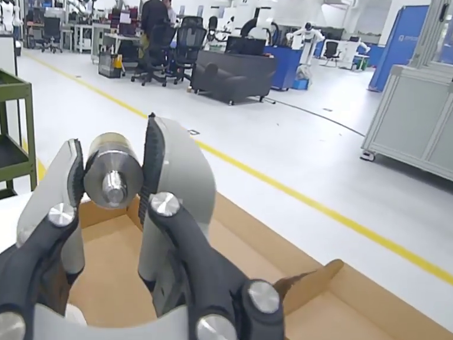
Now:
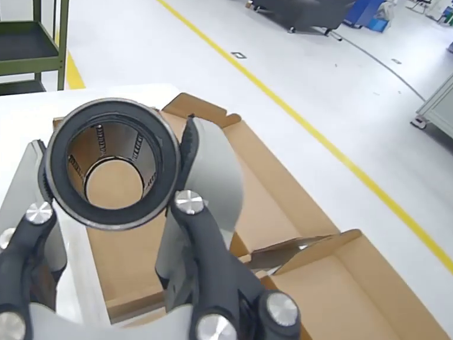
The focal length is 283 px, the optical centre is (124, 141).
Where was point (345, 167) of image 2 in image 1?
[318, 211]
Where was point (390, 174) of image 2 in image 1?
[360, 207]
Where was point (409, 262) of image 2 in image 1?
[410, 287]
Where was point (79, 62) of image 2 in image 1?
[47, 165]
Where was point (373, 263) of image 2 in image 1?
[361, 285]
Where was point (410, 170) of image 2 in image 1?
[375, 199]
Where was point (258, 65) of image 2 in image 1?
[212, 138]
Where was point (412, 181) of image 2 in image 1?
[381, 209]
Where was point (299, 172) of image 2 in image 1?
[278, 225]
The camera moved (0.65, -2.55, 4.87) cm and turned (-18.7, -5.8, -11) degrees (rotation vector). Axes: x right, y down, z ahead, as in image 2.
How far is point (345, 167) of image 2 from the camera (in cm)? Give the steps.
Match in image 1: (318, 211)
Lens distortion: too large to triangulate
Estimated depth: about 150.4 cm
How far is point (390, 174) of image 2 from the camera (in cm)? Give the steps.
Match in image 1: (360, 207)
Lens distortion: too large to triangulate
Estimated depth: about 153.3 cm
